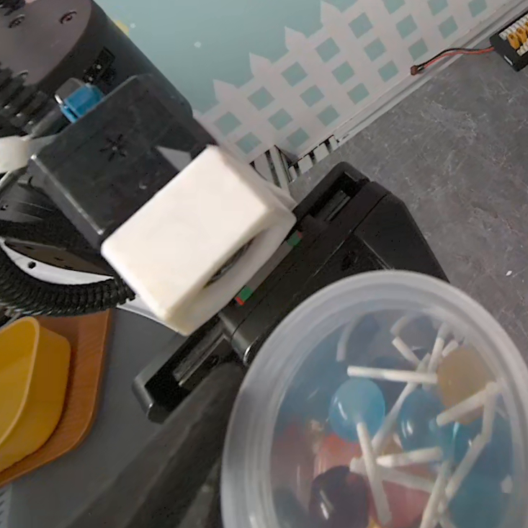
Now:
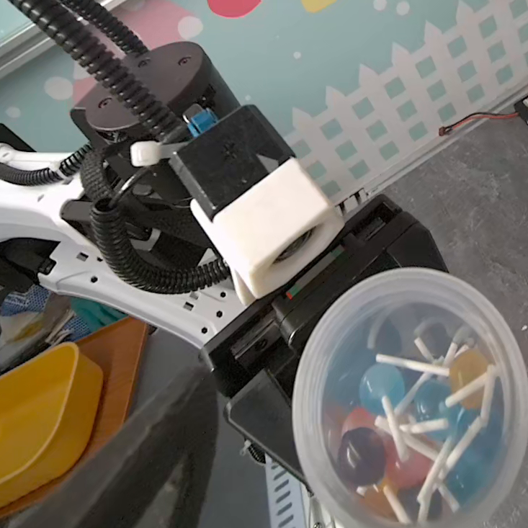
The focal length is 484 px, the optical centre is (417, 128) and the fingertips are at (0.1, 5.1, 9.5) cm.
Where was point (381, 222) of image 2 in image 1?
[345, 196]
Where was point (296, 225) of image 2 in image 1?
[226, 242]
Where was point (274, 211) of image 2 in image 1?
[190, 227]
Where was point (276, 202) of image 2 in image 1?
[194, 214]
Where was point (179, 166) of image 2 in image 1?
[43, 176]
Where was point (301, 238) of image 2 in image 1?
[238, 253]
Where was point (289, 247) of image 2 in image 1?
[223, 266]
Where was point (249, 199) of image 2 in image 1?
[152, 214]
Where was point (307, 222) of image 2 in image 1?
[242, 235]
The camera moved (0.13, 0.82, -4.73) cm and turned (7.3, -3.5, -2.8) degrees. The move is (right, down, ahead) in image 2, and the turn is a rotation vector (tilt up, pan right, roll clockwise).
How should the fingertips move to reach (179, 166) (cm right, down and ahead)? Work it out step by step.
In image 1: (43, 176)
Lens distortion: small
With the camera's turn undone = (43, 176) rotated by (-7.3, 3.5, 2.8) degrees = (79, 219)
Shift in x = 79 - 179 = -100 px
Pixels from centre = 79 - 417 = -338 px
Depth = (focal length * move right - pixels from centre * move ahead) / shift = (484 * 0.13 - (-338) * (-4.73)) / (-100) = (62.92 - 1598.74) / (-100) = -1535.82 / (-100) = 15.4 cm
Right of the camera = (x - centre x) * depth / focal length = (179 - 417) * 15.4 / 484 = -7.6 cm
Down from the camera = (y - centre y) * depth / focal length = (166 - 128) * 15.4 / 484 = 1.2 cm
Offset = (right, down, depth) - fingertips = (-7.6, 1.2, 15.4) - (0.1, 5.1, 9.5) = (-7.7, -3.9, 5.9) cm
Would the fingertips close on that exact spot? no
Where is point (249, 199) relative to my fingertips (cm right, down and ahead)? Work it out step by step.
In image 1: (152, 214)
Lens distortion: small
With the camera's turn undone = (152, 214) rotated by (-7.3, 3.5, 2.8) degrees = (177, 263)
Shift in x = 177 - 249 = -72 px
Pixels from centre = 177 - 417 = -240 px
Depth = (focal length * move right - pixels from centre * move ahead) / shift = (484 * 0.13 - (-240) * (-4.73)) / (-72) = (62.92 - 1135.2) / (-72) = -1072.28 / (-72) = 14.9 cm
Right of the camera = (x - centre x) * depth / focal length = (249 - 417) * 14.9 / 484 = -5.2 cm
Down from the camera = (y - centre y) * depth / focal length = (199 - 128) * 14.9 / 484 = 2.2 cm
Offset = (right, down, depth) - fingertips = (-5.2, 2.2, 14.9) - (0.1, 5.1, 9.5) = (-5.3, -2.9, 5.4) cm
Would the fingertips close on that exact spot? no
